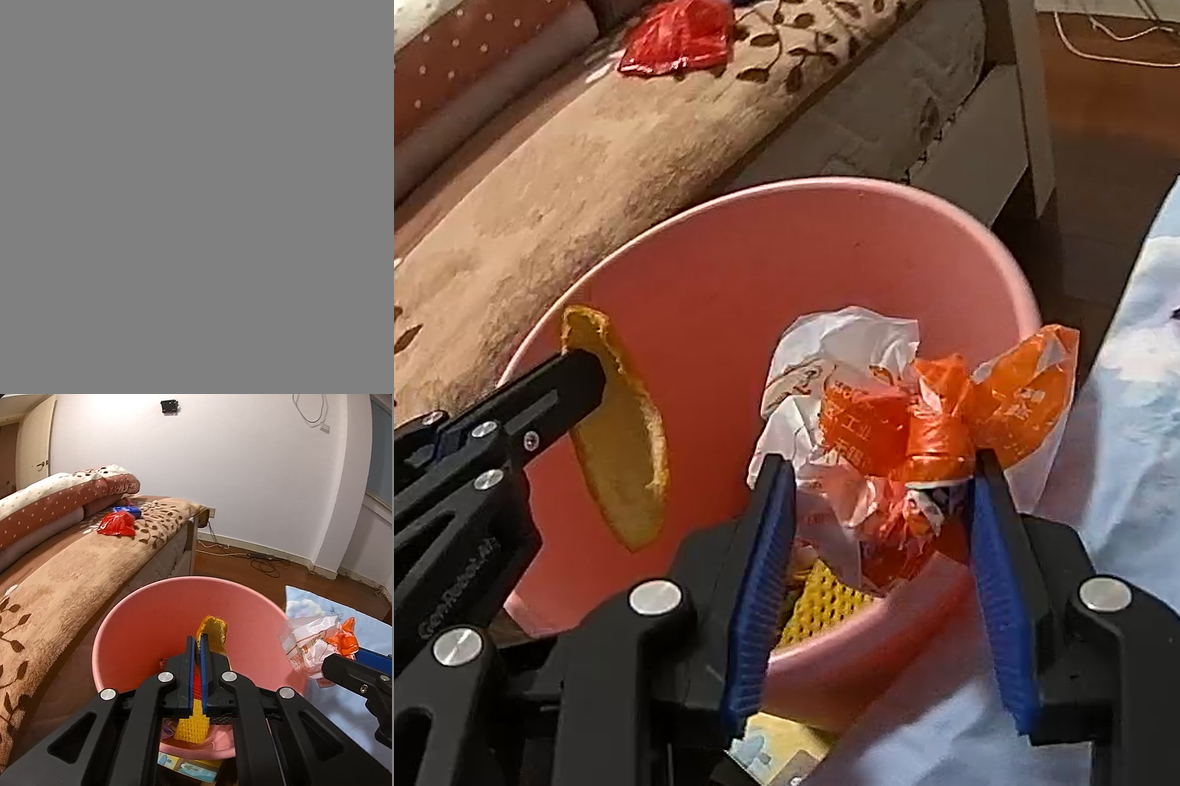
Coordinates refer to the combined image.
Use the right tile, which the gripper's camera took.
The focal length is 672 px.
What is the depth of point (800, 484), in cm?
11.4
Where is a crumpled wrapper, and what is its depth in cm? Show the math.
Location: (890, 427)
Endpoints: (896, 582), (920, 349)
Apparent size = sqrt((920 - 896)^2 + (582 - 349)^2) = 234 px
Physical size ≈ 4.4 cm
Depth = focal length * physical size / apparent size = 672 * 4.4 / 234 = 12.6 cm
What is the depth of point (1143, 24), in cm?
143.1
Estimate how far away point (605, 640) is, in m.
0.065
